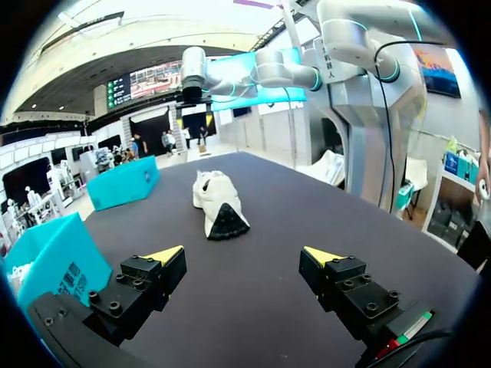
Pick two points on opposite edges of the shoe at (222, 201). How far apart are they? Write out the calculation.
Real size ≈ 7.6 cm
Endpoints: (202, 209), (238, 196)
Size in the image = sqrt((238 - 202)^2 + (209 - 196)^2) = 38 px
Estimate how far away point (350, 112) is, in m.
0.493
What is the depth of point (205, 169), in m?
0.884
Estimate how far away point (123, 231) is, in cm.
36.0
